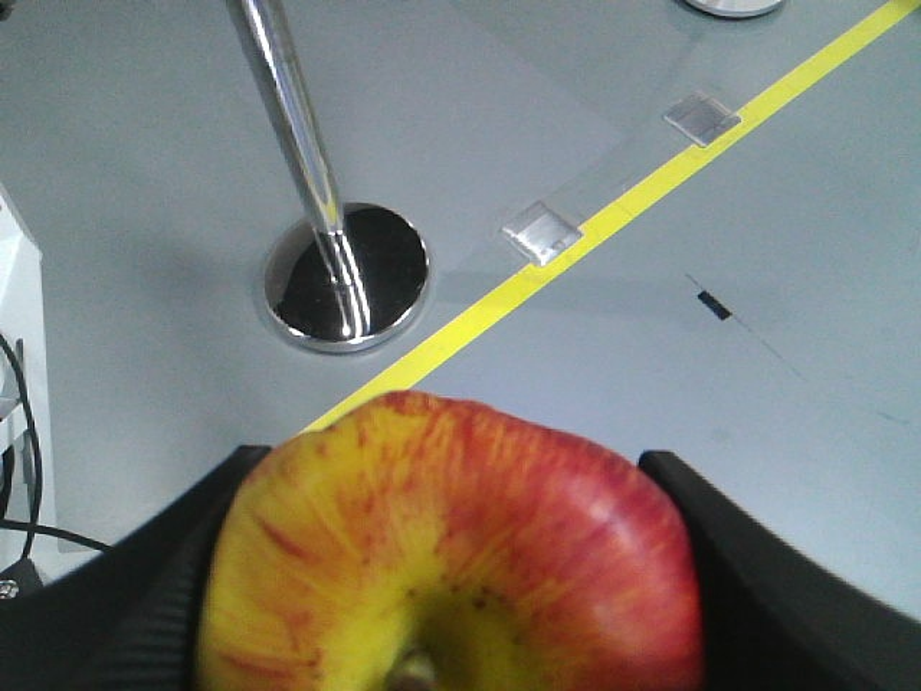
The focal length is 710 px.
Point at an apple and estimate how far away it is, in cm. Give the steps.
Position in the image: (429, 543)
Opposite edges: (218, 541), (688, 541)
Size in the image = 688 - 218 = 470 px
Actual size ≈ 6.3 cm
Distance = focal length · actual size / size in the image = 710 · 6.3 / 470 = 9.5 cm
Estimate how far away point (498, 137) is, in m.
1.50
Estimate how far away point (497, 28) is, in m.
1.67
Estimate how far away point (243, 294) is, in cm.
133.2
